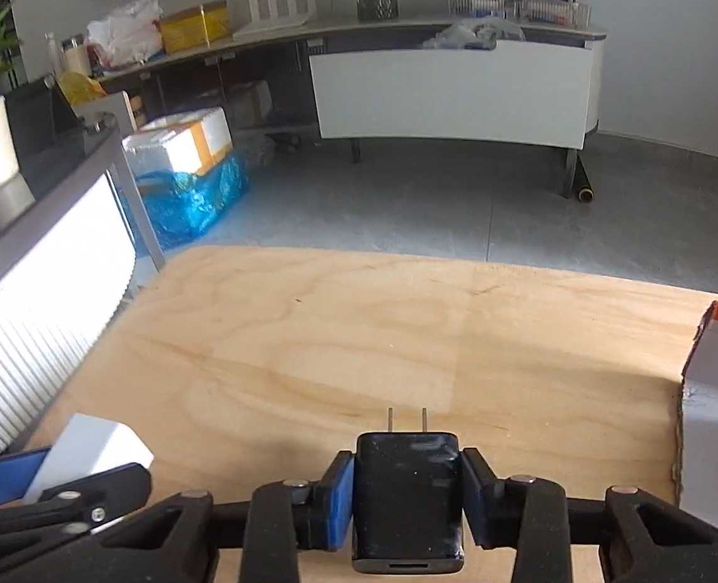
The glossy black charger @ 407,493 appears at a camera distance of 4.5 inches.
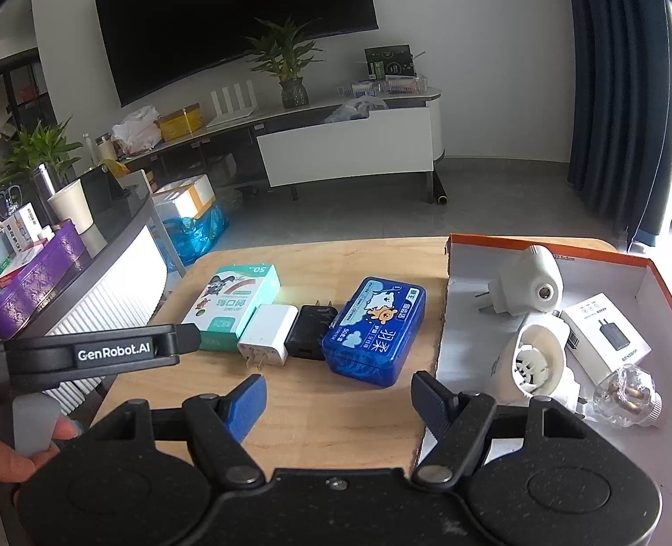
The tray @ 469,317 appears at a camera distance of 10.5 inches.
